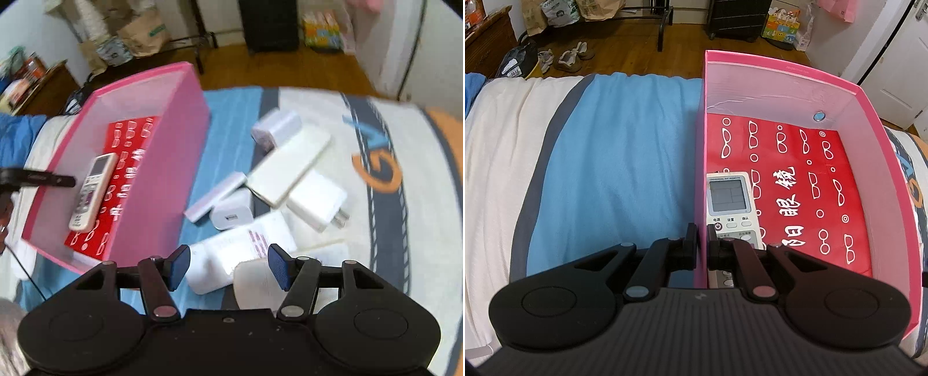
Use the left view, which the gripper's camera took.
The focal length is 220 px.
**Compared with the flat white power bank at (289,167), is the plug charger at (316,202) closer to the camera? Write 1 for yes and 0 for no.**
1

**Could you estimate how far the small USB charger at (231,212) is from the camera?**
about 222 mm

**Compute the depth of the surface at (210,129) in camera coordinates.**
about 331 mm

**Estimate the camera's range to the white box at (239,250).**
about 217 mm

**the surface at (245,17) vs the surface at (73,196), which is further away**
the surface at (245,17)

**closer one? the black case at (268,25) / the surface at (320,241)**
the surface at (320,241)

